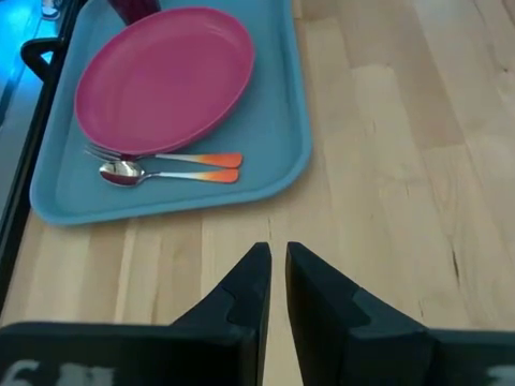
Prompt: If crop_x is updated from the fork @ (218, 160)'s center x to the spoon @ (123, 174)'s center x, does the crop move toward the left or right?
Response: left

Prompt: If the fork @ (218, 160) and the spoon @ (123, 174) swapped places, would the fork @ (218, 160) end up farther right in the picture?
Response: no

